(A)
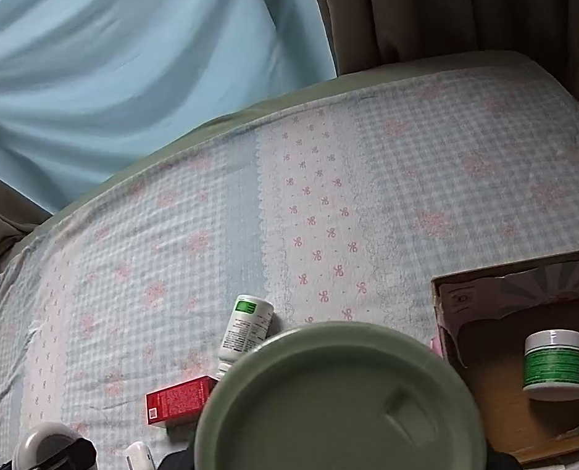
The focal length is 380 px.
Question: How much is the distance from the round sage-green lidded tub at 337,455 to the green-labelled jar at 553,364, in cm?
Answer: 29.2

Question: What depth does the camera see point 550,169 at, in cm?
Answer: 44.6

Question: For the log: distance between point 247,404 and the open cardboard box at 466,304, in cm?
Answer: 32.0

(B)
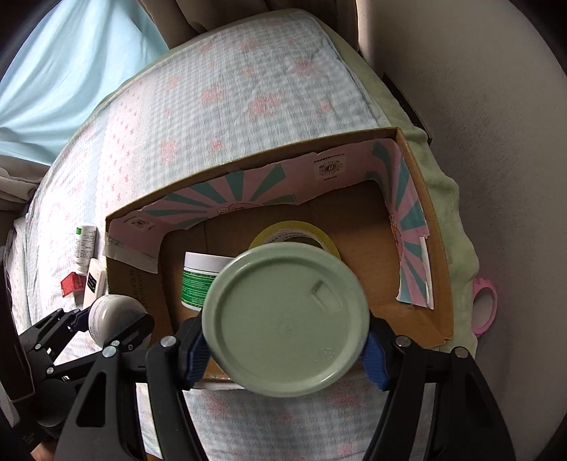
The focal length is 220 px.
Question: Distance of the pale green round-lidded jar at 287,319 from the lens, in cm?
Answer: 8.6

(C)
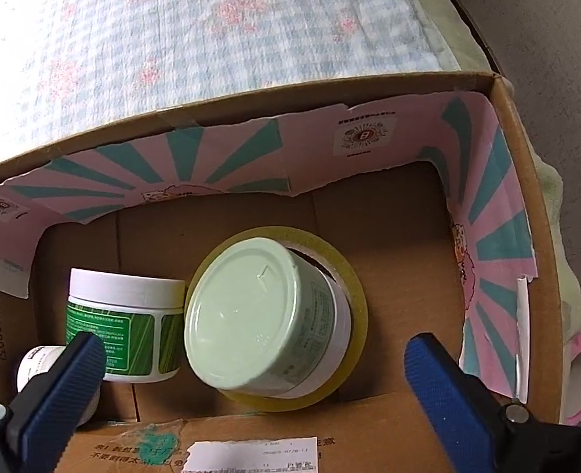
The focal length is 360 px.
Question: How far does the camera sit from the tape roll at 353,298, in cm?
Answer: 17.5

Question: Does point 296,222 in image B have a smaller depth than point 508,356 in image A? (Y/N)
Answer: Y.

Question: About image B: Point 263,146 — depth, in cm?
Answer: 26.8

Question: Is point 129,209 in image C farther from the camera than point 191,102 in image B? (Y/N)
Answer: N.

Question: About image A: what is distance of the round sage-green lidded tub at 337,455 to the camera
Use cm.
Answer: 7.6

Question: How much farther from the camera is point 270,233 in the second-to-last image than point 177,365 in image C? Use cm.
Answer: 2.8

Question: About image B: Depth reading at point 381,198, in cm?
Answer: 22.0

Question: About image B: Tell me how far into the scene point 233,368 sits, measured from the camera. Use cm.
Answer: 8.1

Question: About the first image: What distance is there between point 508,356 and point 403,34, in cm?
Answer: 66.5

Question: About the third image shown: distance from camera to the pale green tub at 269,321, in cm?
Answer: 14.0

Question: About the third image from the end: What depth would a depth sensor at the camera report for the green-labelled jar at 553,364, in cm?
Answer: 25.9

